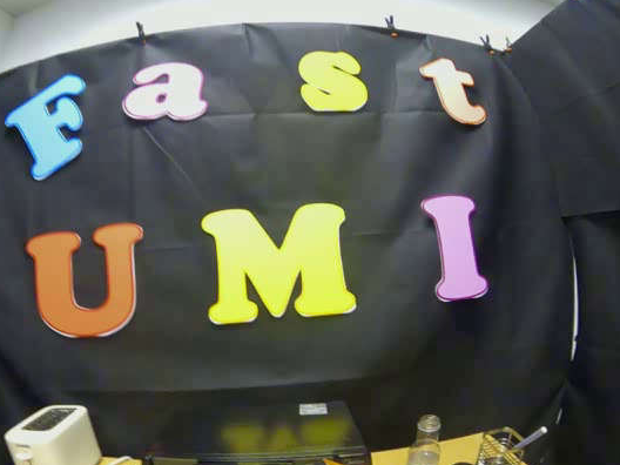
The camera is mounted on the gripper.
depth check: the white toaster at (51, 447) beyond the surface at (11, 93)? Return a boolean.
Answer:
False
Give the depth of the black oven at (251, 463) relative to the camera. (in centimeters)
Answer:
38.2 centimeters.
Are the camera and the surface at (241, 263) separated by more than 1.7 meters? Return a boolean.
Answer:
False
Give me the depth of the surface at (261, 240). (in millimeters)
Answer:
833 millimeters.
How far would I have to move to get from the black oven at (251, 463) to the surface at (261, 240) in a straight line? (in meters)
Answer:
0.547 meters.
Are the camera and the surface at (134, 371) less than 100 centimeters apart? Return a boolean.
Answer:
True
